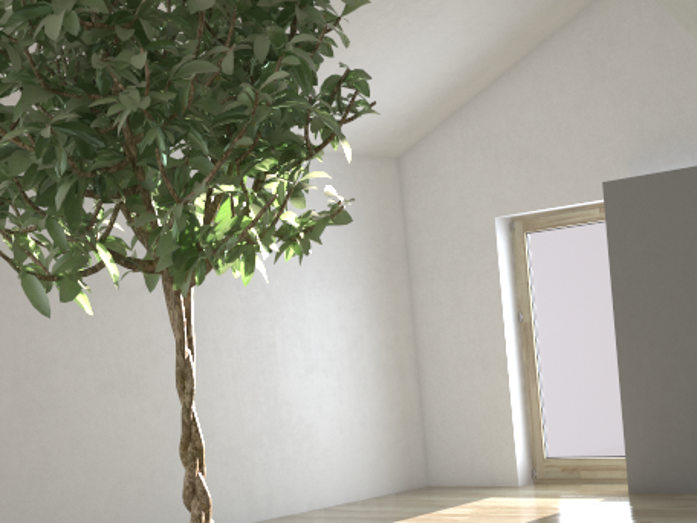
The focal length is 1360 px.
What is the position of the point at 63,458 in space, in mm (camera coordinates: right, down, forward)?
(-1842, 1288, 9045)

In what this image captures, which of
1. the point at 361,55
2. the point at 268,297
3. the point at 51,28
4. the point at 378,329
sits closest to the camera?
the point at 51,28

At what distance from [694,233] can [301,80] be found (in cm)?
750

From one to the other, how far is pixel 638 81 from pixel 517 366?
8.10 feet

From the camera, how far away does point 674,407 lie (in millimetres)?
9235

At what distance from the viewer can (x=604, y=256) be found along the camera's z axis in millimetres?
10293

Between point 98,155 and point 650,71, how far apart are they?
8164 millimetres

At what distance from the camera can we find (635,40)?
9.83 metres

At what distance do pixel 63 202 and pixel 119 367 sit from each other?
24.1ft

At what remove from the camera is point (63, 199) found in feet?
6.71

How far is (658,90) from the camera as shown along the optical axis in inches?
382

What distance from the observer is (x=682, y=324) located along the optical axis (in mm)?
9191

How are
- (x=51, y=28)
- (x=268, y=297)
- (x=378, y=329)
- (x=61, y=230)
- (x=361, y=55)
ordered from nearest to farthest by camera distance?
(x=51, y=28) → (x=61, y=230) → (x=361, y=55) → (x=268, y=297) → (x=378, y=329)

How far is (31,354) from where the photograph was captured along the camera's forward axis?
8.99 meters

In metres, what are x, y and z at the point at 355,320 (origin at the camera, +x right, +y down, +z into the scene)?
(0.06, 0.48, 11.00)

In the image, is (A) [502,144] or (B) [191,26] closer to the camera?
(B) [191,26]

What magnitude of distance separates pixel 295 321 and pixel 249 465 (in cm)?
119

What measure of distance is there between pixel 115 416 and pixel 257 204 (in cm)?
742

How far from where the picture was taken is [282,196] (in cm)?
229

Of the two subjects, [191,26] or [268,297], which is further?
[268,297]

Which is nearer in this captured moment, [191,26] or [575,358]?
[191,26]

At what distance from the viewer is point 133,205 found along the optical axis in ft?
7.21

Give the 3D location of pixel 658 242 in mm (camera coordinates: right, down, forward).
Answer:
(2149, -142, 9333)
